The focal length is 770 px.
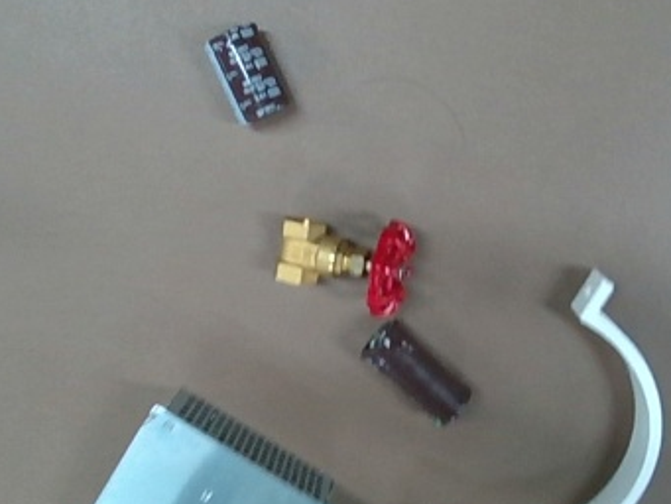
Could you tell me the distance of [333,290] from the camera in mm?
441

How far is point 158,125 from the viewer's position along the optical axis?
0.43 meters

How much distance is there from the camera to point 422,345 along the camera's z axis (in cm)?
44.2

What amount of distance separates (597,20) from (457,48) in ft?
0.25

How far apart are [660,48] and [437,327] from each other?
0.636 feet

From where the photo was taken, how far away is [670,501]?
0.45 m

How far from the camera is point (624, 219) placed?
1.396 feet

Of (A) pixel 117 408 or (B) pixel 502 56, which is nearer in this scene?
(B) pixel 502 56

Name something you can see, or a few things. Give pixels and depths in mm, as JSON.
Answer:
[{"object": "white curved bracket", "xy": [646, 432], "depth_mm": 423}]

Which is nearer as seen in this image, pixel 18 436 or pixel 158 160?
pixel 158 160

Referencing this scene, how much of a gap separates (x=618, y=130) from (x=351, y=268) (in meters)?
0.17

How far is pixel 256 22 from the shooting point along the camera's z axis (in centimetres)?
41.9

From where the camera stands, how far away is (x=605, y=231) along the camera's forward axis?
427 mm

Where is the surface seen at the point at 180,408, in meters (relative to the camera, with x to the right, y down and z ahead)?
(-0.088, 0.089, 0.432)

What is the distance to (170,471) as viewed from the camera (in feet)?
1.39

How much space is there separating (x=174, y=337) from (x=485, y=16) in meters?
0.25

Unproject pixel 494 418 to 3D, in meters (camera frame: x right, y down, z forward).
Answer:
(0.095, 0.099, 0.449)
